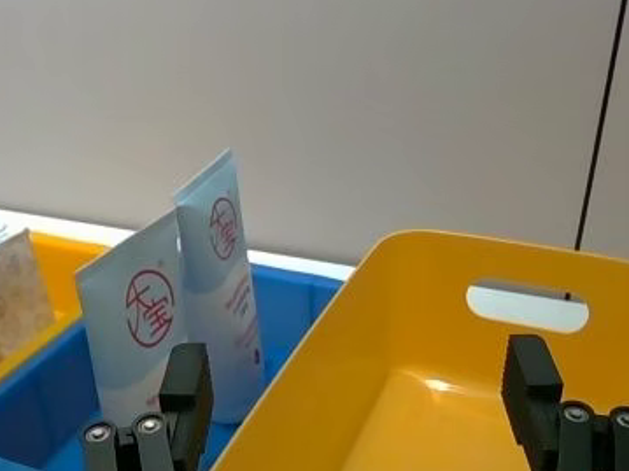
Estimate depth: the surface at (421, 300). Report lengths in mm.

Its depth is about 481mm.

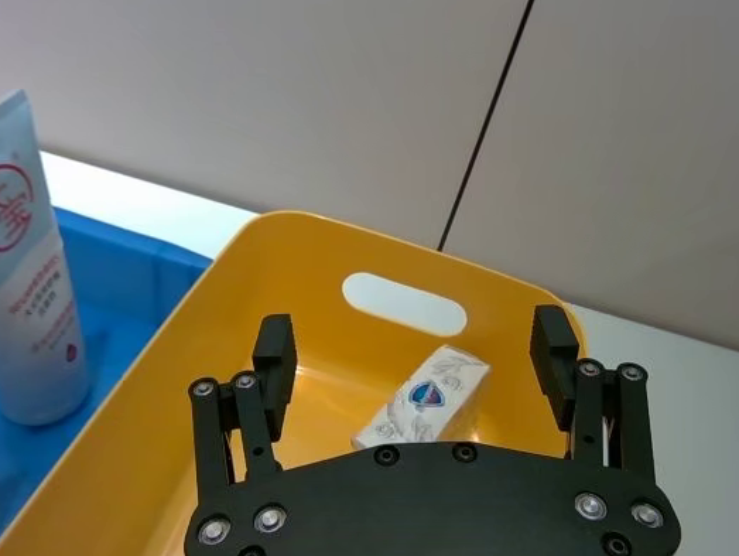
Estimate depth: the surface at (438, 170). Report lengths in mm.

Its depth is about 462mm.

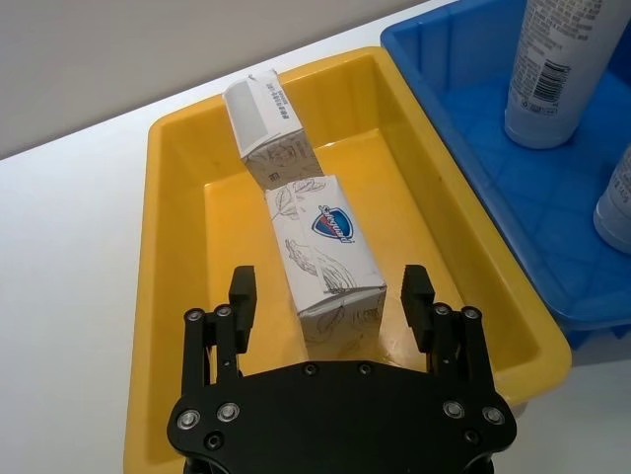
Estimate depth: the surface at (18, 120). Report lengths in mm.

Its depth is about 378mm.

